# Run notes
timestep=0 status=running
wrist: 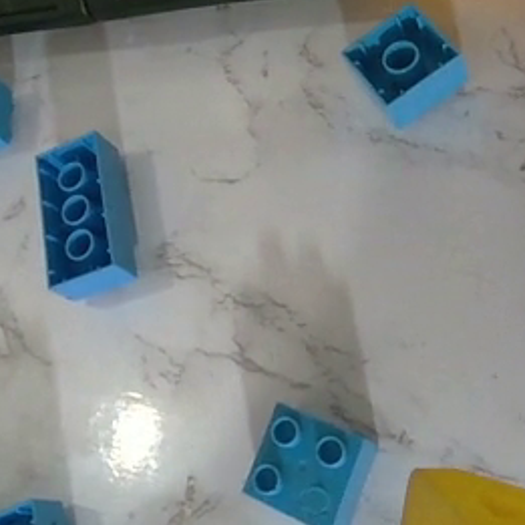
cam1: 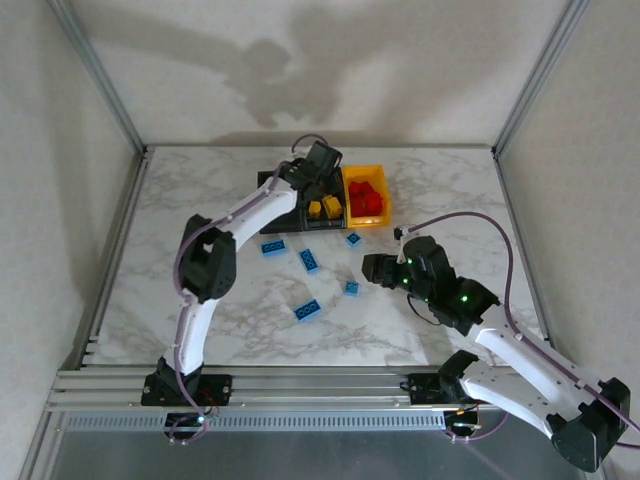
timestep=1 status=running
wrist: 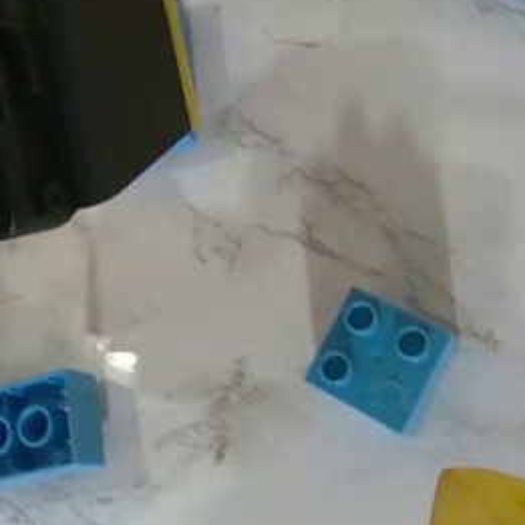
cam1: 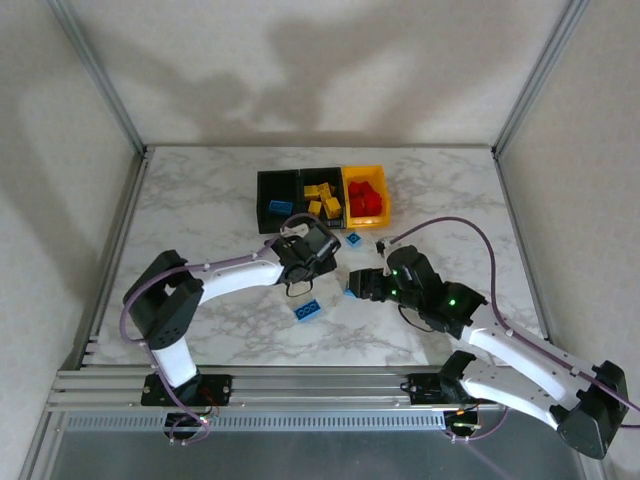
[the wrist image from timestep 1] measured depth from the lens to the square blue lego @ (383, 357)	22.2 centimeters
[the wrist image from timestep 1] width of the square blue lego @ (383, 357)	3.2 centimeters
